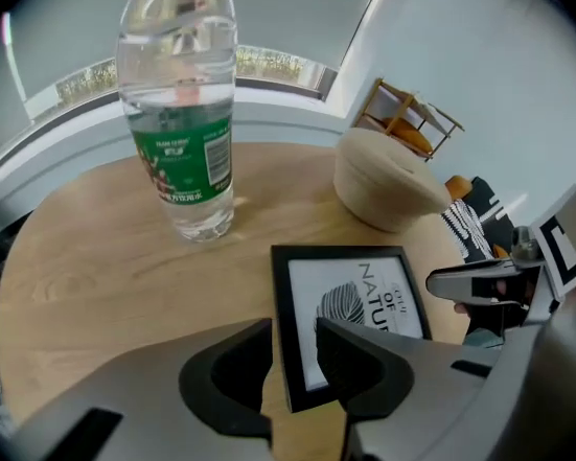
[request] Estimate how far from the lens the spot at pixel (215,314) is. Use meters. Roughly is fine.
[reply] 0.13 m
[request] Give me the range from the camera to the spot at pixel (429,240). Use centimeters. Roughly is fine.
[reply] 28 cm
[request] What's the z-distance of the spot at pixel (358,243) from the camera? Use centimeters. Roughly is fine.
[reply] 22 cm
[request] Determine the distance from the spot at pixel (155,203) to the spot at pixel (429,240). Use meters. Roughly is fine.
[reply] 0.50 m
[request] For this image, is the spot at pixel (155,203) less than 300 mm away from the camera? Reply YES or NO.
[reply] YES
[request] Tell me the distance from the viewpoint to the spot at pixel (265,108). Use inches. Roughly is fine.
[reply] 28 in
